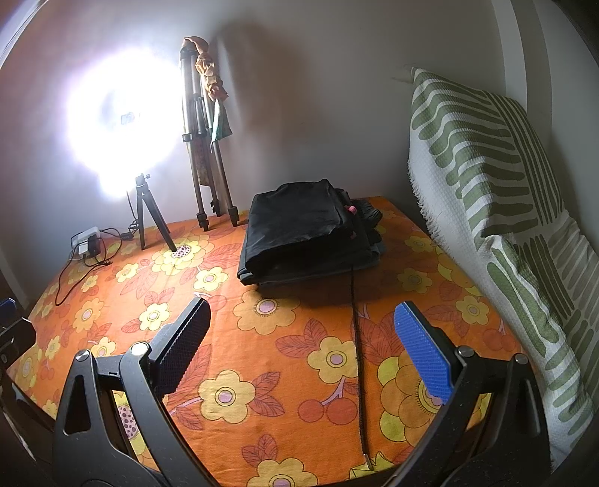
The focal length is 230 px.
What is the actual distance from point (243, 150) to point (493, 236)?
624mm

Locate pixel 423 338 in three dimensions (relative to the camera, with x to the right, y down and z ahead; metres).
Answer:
(0.049, 0.040, 0.076)

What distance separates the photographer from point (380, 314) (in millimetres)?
312

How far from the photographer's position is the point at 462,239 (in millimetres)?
421

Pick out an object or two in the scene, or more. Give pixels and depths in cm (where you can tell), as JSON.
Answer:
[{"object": "orange flowered bedspread", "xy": [262, 356], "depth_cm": 27.0}, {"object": "folded tall tripod", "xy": [202, 150], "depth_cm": 50.3}, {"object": "small tripod", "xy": [156, 215], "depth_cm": 47.0}, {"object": "black drawstring", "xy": [358, 356], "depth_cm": 25.8}, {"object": "green-striped pillow", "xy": [505, 206]}]

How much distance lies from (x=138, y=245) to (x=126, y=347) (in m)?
0.364

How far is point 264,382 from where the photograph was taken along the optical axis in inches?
9.31

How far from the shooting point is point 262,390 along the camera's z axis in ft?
0.746

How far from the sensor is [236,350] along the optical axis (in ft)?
0.915

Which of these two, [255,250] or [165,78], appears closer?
[255,250]

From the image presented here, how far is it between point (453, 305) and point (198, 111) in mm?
644

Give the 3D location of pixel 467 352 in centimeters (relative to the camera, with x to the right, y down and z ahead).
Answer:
(6.1, 4.2, 6.1)

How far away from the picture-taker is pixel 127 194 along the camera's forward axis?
0.562 m

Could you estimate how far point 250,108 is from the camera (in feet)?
1.684

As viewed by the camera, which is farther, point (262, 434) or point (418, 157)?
point (418, 157)

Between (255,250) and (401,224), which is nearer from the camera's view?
(255,250)

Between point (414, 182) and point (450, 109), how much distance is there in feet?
0.740

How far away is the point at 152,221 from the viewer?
0.631 metres
